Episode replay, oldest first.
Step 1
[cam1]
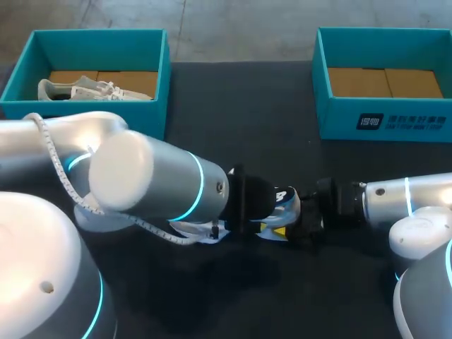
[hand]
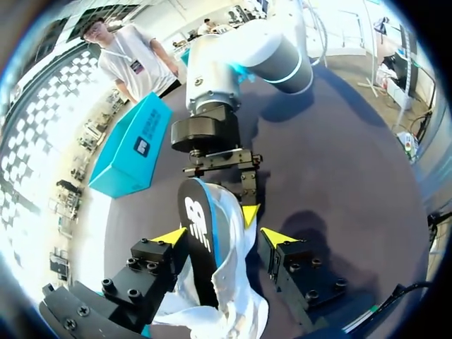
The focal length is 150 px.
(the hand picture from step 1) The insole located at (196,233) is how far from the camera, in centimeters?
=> 14.8 cm.
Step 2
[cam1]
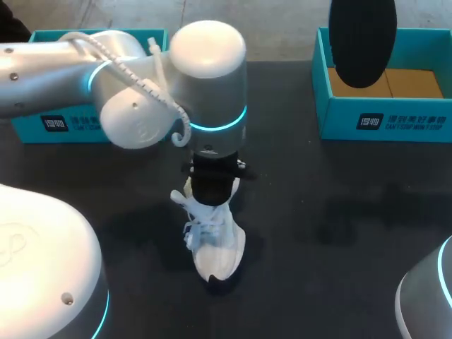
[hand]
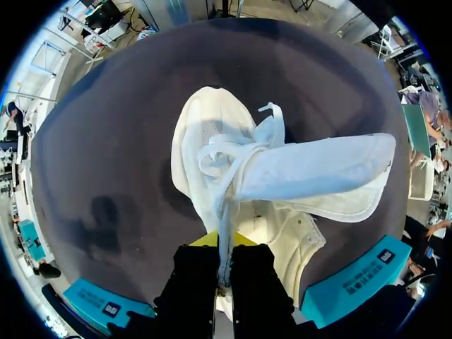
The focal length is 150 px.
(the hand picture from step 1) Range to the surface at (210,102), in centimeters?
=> 21.1 cm.
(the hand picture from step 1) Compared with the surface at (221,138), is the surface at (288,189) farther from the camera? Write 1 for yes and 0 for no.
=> 1
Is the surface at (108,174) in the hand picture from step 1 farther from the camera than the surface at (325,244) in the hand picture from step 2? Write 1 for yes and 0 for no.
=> 1
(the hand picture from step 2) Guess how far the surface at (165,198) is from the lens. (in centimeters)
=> 22.1 cm.
